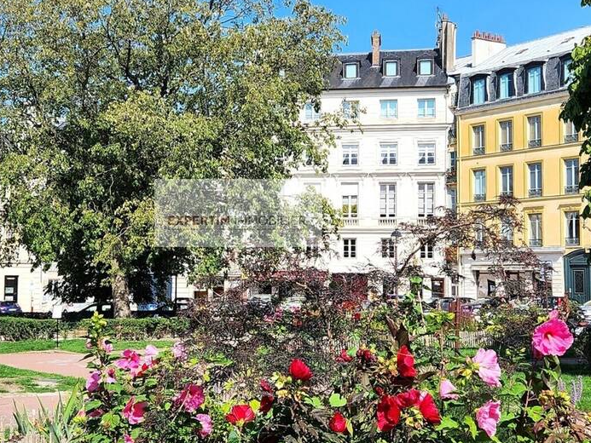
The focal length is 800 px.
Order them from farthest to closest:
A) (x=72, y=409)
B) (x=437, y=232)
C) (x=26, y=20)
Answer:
(x=26, y=20) → (x=437, y=232) → (x=72, y=409)

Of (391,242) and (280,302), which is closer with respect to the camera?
(280,302)

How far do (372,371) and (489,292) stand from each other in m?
6.96

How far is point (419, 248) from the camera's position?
1138cm

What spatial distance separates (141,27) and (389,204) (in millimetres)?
35835

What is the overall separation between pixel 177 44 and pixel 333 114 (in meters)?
7.06

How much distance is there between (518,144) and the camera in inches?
2094

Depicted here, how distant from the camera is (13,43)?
87.4 feet

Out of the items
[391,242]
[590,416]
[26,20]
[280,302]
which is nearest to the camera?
[590,416]

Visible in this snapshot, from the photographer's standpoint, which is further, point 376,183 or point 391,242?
point 376,183

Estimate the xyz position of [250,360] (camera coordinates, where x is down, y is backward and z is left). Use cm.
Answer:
(134, -772, 44)

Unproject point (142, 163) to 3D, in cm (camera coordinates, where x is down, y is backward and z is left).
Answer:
(-196, -2693, 520)

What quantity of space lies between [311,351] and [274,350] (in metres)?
0.36

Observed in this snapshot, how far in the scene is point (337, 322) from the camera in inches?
316

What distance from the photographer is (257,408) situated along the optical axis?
4.98m

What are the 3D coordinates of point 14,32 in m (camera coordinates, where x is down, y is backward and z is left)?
(-6.62, -27.34, 9.82)

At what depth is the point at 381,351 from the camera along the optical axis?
19.1 ft

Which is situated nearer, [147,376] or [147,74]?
[147,376]

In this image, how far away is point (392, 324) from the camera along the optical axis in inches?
187

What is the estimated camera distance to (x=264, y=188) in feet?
90.4

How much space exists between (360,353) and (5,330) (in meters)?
25.9

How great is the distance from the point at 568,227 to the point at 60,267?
3230 centimetres

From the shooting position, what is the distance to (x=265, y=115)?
26258mm
